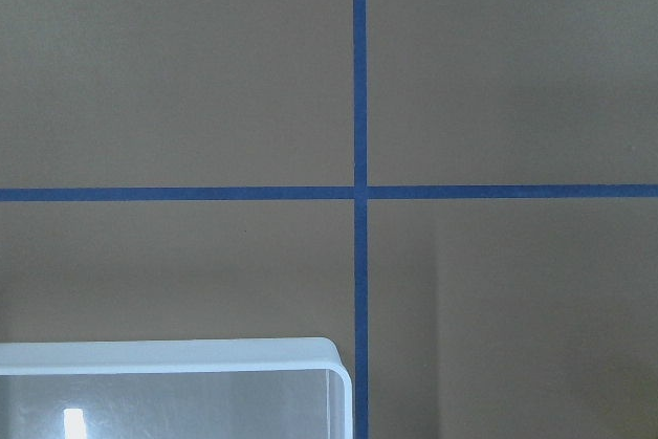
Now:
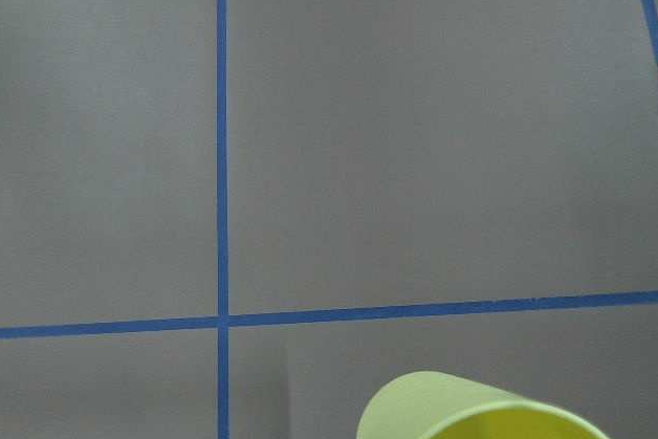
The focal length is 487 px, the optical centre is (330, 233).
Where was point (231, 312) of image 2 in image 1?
[370, 183]
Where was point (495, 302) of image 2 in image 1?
out of view
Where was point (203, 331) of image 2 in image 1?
[337, 203]
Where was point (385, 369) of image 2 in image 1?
[545, 253]
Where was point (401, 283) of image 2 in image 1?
[571, 160]
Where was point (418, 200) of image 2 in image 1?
[598, 64]
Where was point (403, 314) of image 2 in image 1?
[571, 195]
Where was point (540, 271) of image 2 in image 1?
out of view
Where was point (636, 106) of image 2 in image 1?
out of view
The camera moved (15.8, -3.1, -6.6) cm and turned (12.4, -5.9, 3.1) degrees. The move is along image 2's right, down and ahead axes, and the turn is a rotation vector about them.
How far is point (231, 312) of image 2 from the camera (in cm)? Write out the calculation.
Match in image 1: (370, 183)
Lens distortion: small
Without the rotation = (370, 183) rotated by (-12.4, 5.9, -3.1) degrees = (421, 285)
Shift in x = 421 - 231 = 190 px
Pixels from centre = 421 - 330 = 91 px
Depth = (focal length × move right - pixels from centre × move ahead) / shift = (487 × 15.8 - 91 × (-6.6)) / 190 = (7694.6 - (-600.6)) / 190 = 8295.2 / 190 = 43.7 cm
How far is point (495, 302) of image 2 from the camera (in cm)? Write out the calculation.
Match in image 1: out of view, so can't triangulate
Depth by eye ≈ 40.6 cm
